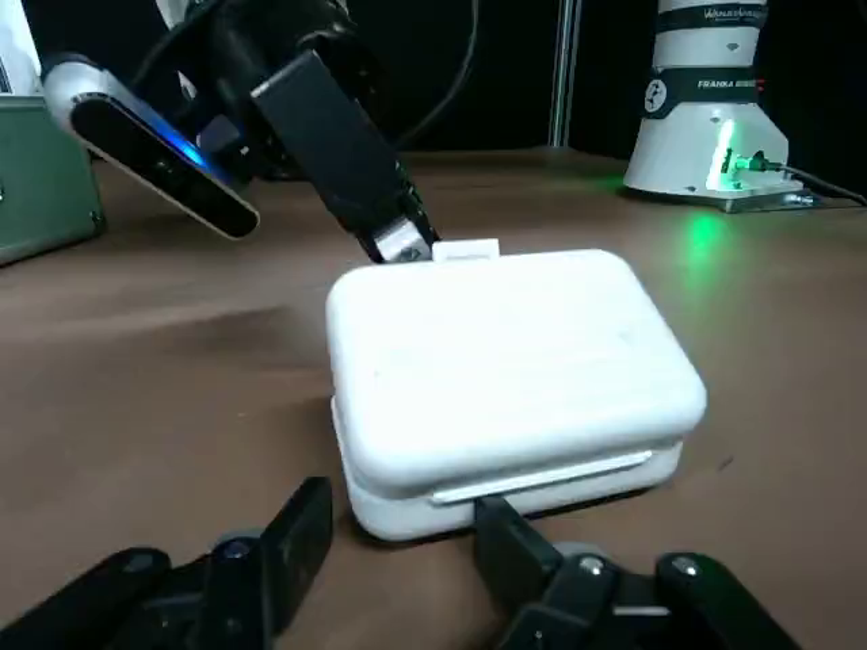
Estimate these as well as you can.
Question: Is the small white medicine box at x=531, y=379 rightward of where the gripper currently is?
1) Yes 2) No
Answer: 1

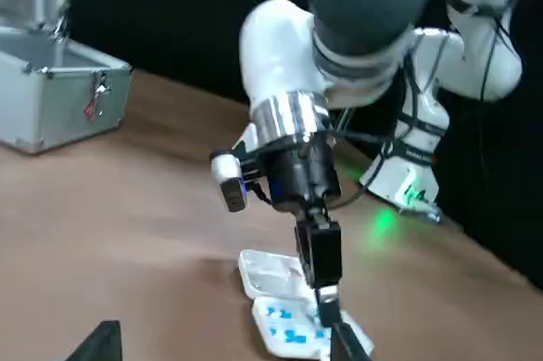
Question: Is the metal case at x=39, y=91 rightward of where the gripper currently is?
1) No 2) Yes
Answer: 1

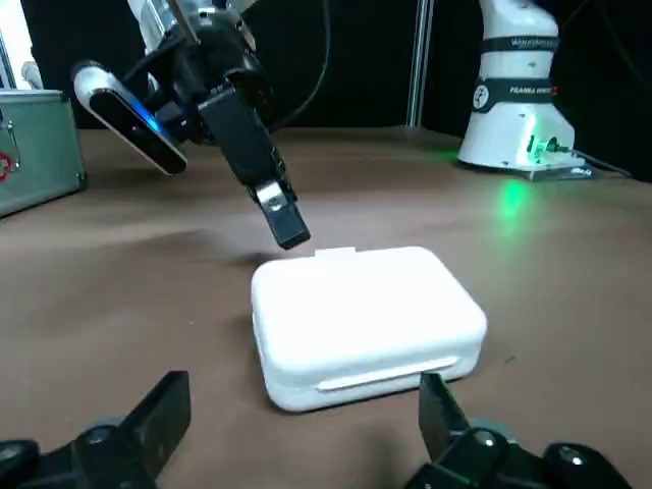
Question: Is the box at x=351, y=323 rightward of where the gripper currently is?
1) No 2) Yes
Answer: 2

